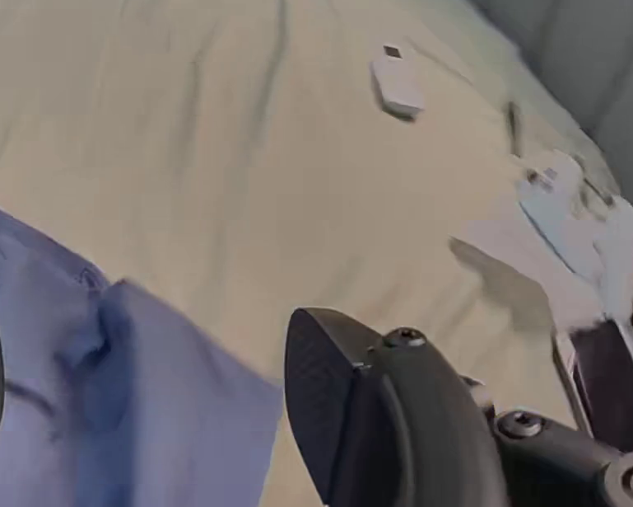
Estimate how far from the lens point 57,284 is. It's roughly 26 cm from the lens.
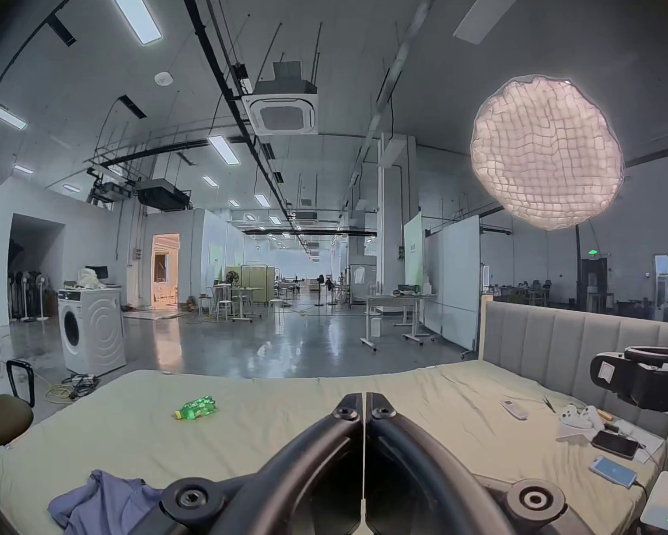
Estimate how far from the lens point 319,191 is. It's roughly 855 cm from the lens.
